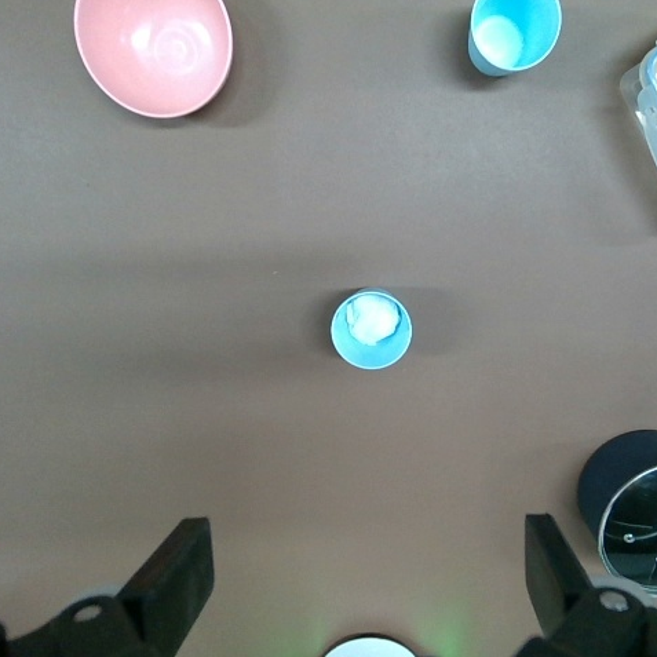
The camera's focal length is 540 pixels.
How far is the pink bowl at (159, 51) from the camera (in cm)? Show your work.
Physical size ≈ 12.8 cm
Edge pixels: (81, 57), (230, 57)
Size in the image = 230 − 81 = 149 px
Distance = focal length × physical size ÷ size in the image = 540 × 12.8 ÷ 149 = 46.4 cm
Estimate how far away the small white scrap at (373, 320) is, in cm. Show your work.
Physical size ≈ 5.7 cm
Edge pixels: (347, 320), (400, 320)
Size in the image = 400 − 347 = 53 px
Distance = focal length × physical size ÷ size in the image = 540 × 5.7 ÷ 53 = 58.1 cm
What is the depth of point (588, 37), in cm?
52.0
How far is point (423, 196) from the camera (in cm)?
55.7
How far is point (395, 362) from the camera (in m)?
0.60
